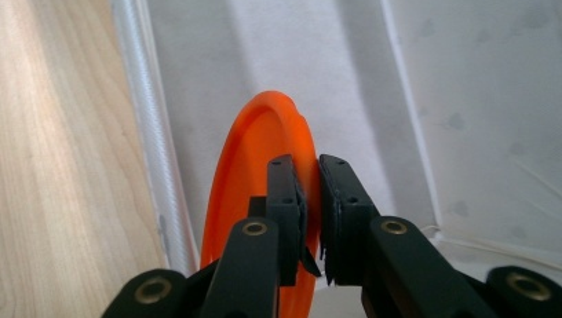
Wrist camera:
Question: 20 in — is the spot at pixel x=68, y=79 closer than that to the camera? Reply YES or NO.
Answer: YES

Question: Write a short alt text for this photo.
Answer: A black gripper holds an orange disc over a pale fabric-lined container on a wood-grain surface.

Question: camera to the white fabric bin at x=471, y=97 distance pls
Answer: 11.3 in

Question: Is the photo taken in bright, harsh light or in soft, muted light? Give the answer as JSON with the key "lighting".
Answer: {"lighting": "soft, muted light"}

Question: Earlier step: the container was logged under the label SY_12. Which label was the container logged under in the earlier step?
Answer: The container was logged under the label SY_12.

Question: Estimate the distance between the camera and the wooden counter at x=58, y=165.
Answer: 10.1 in

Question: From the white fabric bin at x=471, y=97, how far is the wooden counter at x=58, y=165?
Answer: 15.1 in

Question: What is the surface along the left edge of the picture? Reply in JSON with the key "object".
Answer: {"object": "light wood-grain surface"}

